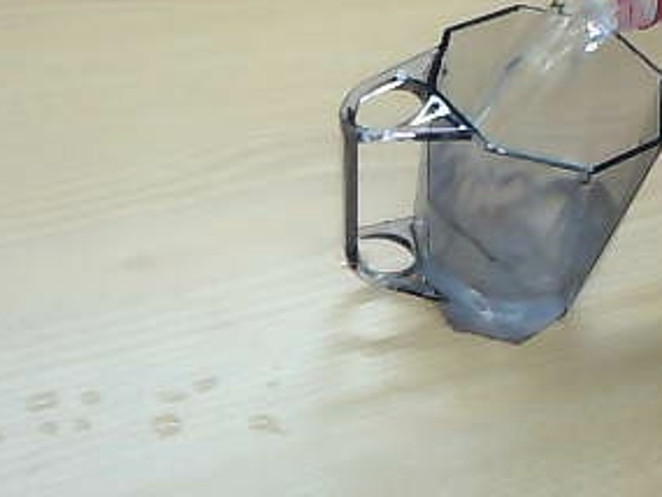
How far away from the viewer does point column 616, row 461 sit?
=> 14.4 inches
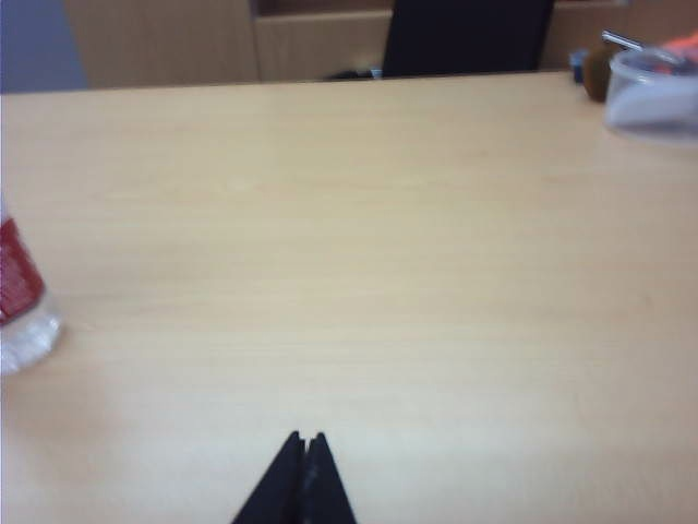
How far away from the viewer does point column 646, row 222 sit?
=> 16.4 inches
